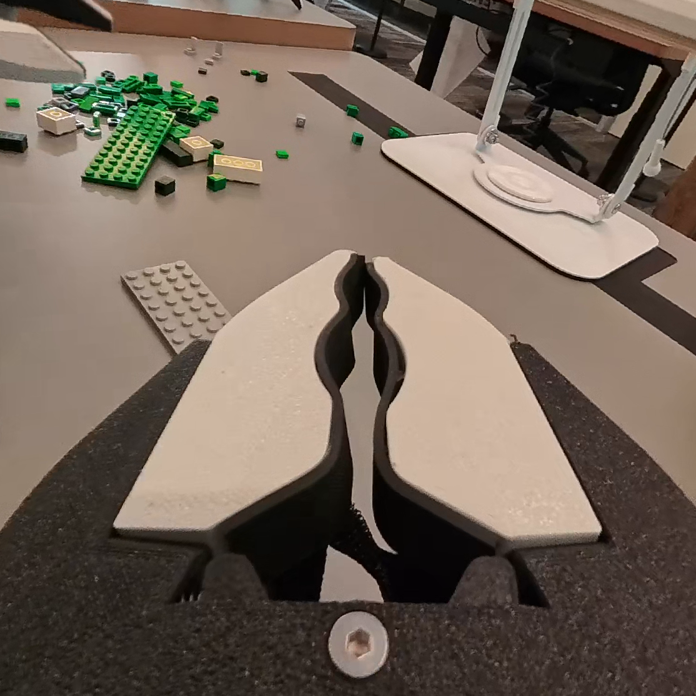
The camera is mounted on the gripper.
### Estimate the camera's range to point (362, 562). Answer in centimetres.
about 17.5 centimetres

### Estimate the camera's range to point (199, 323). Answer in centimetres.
about 23.3 centimetres

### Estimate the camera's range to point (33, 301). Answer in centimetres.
about 22.1 centimetres

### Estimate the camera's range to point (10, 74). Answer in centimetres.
about 19.3 centimetres

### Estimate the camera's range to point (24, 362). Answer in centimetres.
about 19.8 centimetres

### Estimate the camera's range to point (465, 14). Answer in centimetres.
about 176.6 centimetres

